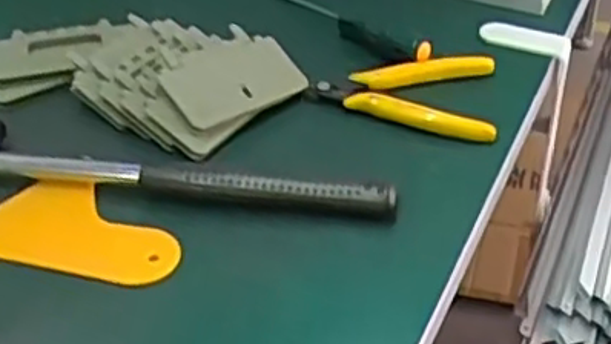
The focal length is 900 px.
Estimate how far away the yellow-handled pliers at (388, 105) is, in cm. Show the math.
Edges: (310, 91), (497, 134)
True size across the line of sight ≈ 11.8 cm
Size in the image = √((497 − 310)² + (134 − 91)²) = 192 px
Depth = focal length × true size ÷ size in the image = 900 × 11.8 ÷ 192 = 55.3 cm
